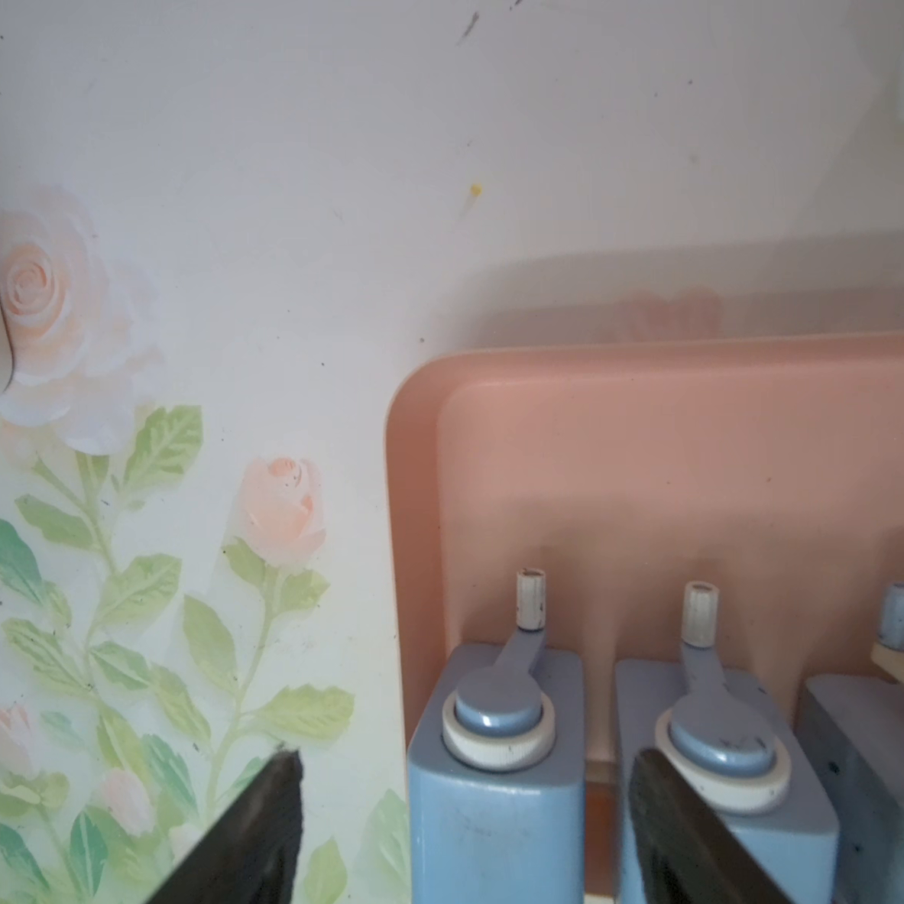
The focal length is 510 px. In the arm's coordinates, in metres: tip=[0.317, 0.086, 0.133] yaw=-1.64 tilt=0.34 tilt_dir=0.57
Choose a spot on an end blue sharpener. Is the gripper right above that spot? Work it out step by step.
End blue sharpener: pixel (492, 785)
Going straight down, the gripper lands at: (530, 552)
Error right in the image ≈ -0.002 m
Error up in the image ≈ -0.040 m
Image right, in the arm's axes = (cos(yaw), sin(yaw)) = (cos(-1.64), sin(-1.64)) = (-0.069, -0.998)
Image up, in the arm's axes = (-sin(yaw), cos(yaw)) = (0.998, -0.069)
Move = error right · image right + error up · image up = -0.002 · (-0.069, -0.998) + (-0.040) · (0.998, -0.069) = (-0.040, 0.005) m
Target = tip + move = (0.317, 0.086) + (-0.040, 0.005) = (0.277, 0.091) m
Length of the move = √((-0.040)² + 0.005²) = 0.040 m
Lined up (within 0.02 m)? 0.040 ≥ 0.02, so no
